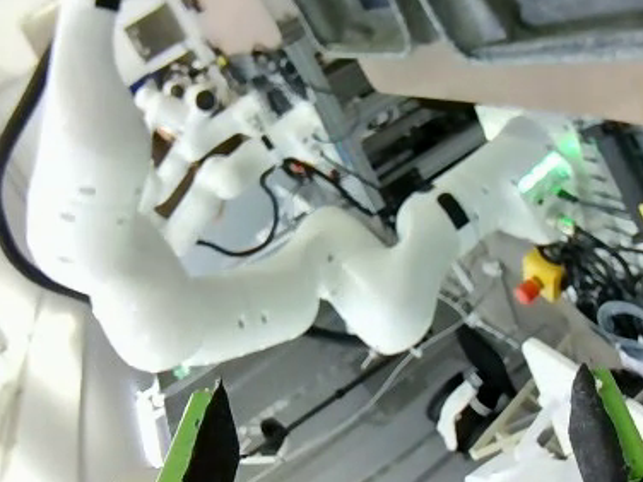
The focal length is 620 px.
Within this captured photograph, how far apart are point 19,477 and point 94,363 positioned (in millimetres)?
2137

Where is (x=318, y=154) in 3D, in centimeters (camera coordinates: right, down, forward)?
(-1.0, -28.4, 205.6)

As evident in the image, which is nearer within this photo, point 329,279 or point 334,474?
point 329,279

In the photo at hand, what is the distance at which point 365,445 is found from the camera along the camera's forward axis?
4290mm

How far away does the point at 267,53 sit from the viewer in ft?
6.35

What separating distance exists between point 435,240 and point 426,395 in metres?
3.81

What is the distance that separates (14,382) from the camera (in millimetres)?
3105

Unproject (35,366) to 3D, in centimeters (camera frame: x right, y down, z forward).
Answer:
(-174.4, 76.0, 348.6)

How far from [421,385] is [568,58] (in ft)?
14.05

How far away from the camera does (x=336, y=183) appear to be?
2.14 meters

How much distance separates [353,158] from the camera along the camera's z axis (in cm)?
198.0

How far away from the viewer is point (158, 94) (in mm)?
1863

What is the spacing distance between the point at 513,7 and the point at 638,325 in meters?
0.65

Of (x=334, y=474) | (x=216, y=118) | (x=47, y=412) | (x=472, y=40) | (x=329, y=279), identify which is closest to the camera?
(x=472, y=40)

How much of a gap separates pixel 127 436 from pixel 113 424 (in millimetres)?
146

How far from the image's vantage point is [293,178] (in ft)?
7.69

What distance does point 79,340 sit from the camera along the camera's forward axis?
4.56 metres

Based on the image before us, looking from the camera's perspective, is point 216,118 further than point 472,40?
Yes

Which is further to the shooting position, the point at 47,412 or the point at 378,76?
the point at 47,412

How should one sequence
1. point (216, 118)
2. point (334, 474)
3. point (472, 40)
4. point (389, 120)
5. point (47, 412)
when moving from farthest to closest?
point (334, 474)
point (47, 412)
point (389, 120)
point (216, 118)
point (472, 40)

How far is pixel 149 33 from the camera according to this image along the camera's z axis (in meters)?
5.79

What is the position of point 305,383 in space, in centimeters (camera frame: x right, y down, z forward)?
(-12.8, 105.6, 456.2)

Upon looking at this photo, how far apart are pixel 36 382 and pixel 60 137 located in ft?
11.10
